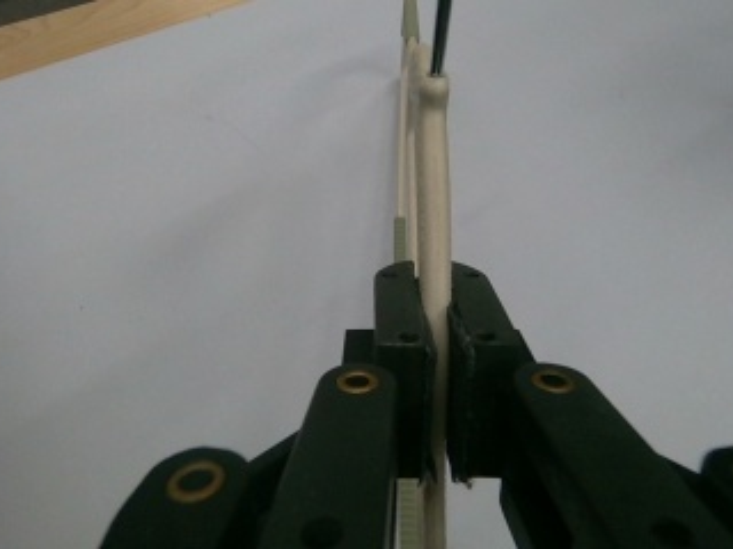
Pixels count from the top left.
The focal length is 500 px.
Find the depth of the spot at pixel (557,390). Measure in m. Around 0.070 meters.
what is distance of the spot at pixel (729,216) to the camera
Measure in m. Around 0.272 meters.
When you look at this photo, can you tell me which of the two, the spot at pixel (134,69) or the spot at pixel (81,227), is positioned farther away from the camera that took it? The spot at pixel (134,69).
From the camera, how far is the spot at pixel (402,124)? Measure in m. Around 0.289 meters.
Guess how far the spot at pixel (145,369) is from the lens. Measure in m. Around 0.207 meters.
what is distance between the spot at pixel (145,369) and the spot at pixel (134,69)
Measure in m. Around 0.206 meters.
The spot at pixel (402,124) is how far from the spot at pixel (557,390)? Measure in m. Around 0.242 meters.
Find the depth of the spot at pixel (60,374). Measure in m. Around 0.204 meters.
